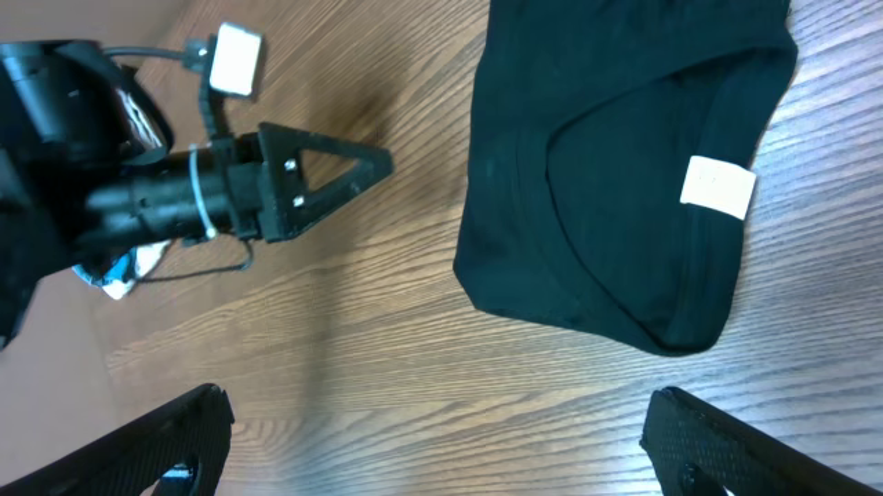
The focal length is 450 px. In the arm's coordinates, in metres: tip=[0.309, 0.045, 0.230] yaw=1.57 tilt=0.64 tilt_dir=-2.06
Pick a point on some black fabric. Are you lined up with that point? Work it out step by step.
Black fabric: at (629, 84)
Going straight down, the gripper lands at: (636, 259)
Gap right in the picture ~ -0.011 m
Gap up in the picture ~ 0.107 m
Picture right, in the arm's axes = (cos(yaw), sin(yaw)) = (cos(1.57), sin(1.57)) = (0.001, 1.000)
Picture up, in the arm's axes = (-sin(yaw), cos(yaw)) = (-1.000, 0.001)
Move = gap right * picture right + gap up * picture up = -0.011 * (0.001, 1.000) + 0.107 * (-1.000, 0.001) = (-0.107, -0.011) m
Target = tip + move = (0.309, 0.045) + (-0.107, -0.011) = (0.202, 0.034) m
Distance to move = sqrt((-0.107)**2 + (-0.011)**2) = 0.108 m
Lined up (within 0.02 m)? 0.108 >= 0.02, so no
